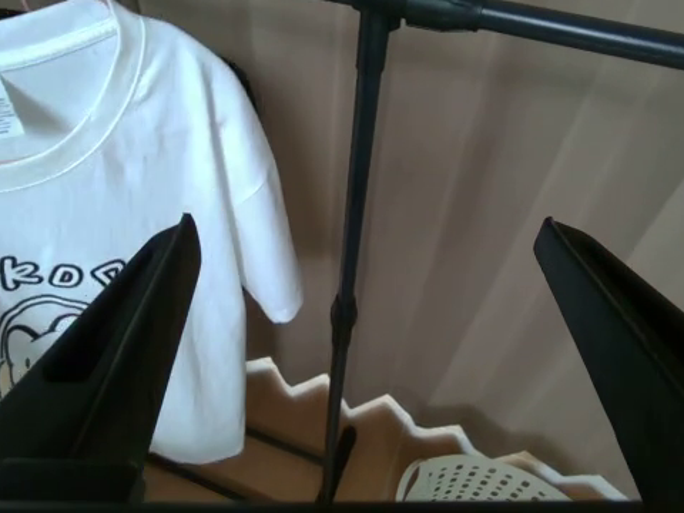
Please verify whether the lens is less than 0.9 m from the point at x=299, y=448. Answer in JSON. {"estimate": false}
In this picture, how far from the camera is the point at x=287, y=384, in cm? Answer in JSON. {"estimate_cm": 138.9}
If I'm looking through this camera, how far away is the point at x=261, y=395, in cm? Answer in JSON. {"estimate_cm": 135.3}
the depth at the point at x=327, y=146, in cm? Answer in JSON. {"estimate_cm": 83.9}
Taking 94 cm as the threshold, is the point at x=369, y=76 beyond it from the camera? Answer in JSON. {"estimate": false}
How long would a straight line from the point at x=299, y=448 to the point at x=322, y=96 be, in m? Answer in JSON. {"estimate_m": 0.914}
